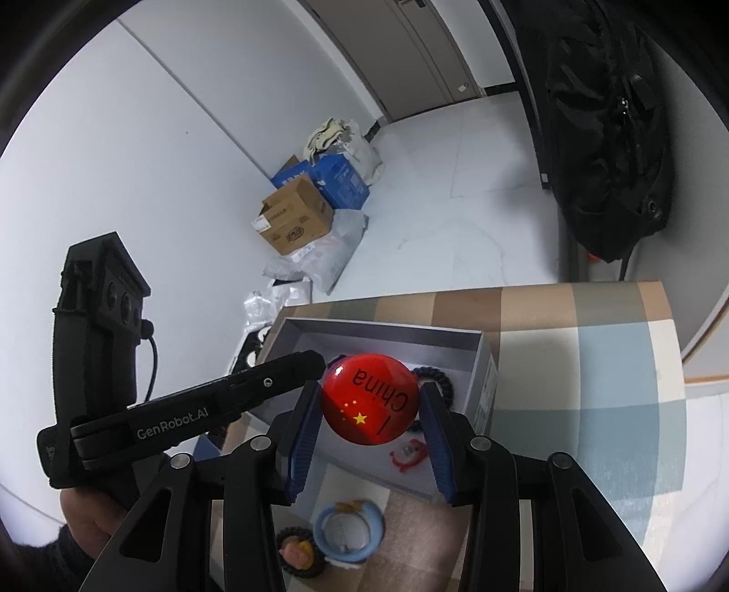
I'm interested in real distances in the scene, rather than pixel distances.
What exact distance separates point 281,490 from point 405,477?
0.144 m

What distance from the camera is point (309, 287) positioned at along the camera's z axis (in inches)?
44.16

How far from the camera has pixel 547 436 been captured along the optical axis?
0.145 metres

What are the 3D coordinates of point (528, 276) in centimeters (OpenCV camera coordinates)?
(43.0, -11.0, 68.1)

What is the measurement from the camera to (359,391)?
4.31 inches

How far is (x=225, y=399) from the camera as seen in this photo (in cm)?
10.6

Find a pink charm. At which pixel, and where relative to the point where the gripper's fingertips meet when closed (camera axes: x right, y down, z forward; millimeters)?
[298, 551], offset (-60, 151, 30)

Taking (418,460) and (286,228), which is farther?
(286,228)

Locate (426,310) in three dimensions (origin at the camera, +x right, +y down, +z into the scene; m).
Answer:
(0.050, -0.005, 0.257)

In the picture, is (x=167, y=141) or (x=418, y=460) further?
(x=167, y=141)

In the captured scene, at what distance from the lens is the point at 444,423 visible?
0.282 ft

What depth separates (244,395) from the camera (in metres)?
0.113

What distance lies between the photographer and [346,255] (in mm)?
1097

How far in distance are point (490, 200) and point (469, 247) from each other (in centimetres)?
25.5

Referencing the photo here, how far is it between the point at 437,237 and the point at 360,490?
89.4cm

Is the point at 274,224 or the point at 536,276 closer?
the point at 536,276

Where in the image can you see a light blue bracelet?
(348, 531)

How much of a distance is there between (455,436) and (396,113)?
101.43 inches

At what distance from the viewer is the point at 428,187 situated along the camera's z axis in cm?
114.3

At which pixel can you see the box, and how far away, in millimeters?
[387,333], 199 millimeters
